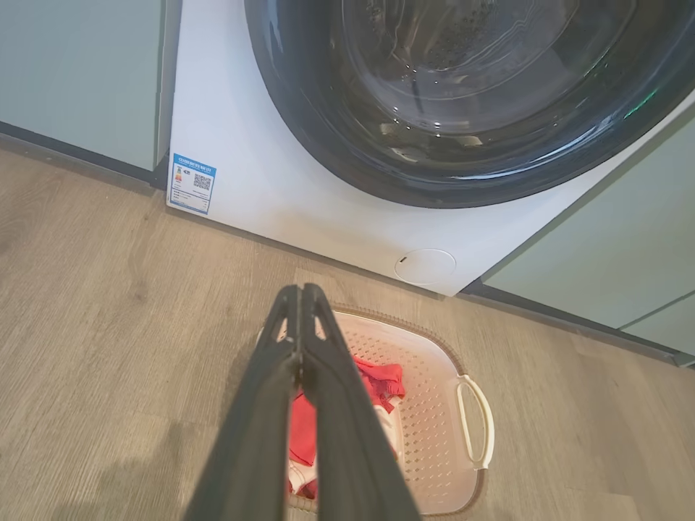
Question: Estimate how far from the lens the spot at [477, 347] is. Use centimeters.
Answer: 77.2 cm

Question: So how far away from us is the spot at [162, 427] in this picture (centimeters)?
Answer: 43.3 cm

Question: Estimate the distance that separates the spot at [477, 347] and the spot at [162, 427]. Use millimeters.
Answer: 607 mm

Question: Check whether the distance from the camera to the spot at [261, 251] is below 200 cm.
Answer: yes

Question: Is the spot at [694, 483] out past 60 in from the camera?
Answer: no

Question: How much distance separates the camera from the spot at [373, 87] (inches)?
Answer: 17.1 in

